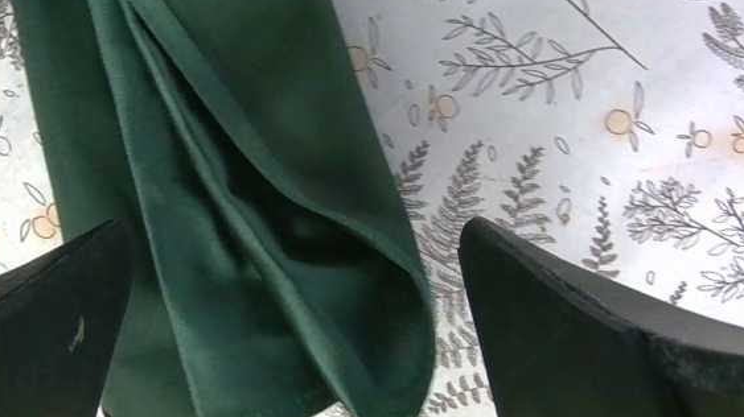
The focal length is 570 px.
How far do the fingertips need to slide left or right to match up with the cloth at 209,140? Close to 0.026m to the left.
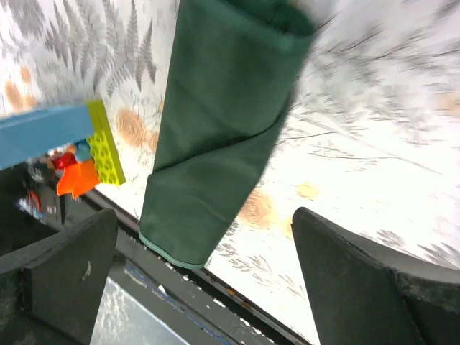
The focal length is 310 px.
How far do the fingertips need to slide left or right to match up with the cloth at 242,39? Close to 0.022m to the right.
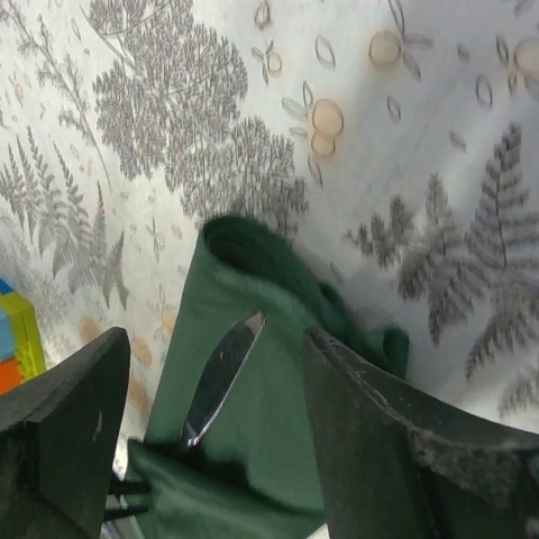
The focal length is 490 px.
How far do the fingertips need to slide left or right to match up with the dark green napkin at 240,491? Close to 0.012m to the right.
